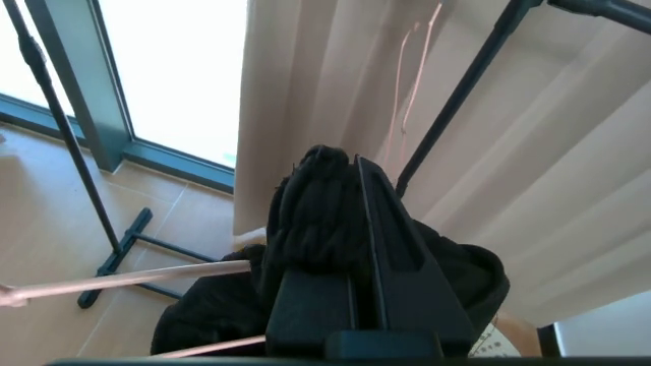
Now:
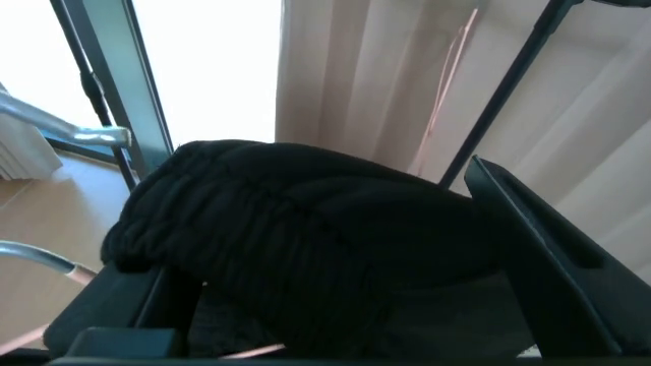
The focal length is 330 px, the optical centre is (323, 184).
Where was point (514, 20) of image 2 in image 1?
[479, 20]
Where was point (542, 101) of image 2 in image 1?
[501, 102]
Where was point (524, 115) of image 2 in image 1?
[484, 115]
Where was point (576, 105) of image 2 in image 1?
[532, 108]
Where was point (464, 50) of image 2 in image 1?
[430, 46]
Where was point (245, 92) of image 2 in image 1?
[210, 73]
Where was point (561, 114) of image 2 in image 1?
[518, 116]
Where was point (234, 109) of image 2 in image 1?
[198, 90]
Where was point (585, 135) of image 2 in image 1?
[538, 138]
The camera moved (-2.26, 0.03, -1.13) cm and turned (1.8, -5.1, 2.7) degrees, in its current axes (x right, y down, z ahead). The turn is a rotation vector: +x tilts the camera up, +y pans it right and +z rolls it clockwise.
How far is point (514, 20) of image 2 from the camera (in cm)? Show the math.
Same point in image 1: (479, 20)
Lens distortion: small
Without the rotation = (479, 20) rotated by (-1.8, 5.1, -2.7) degrees = (506, 17)
Parallax in x = 506 - 514 = -8 px, too small to triangulate
Depth ≈ 60.9 cm
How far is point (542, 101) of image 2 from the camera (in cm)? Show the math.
Same point in image 1: (501, 102)
Lens distortion: small
Without the rotation = (501, 102) rotated by (-1.8, 5.1, -2.7) degrees = (535, 99)
Parallax in x = 535 - 542 = -7 px, too small to triangulate
Depth ≈ 67.9 cm
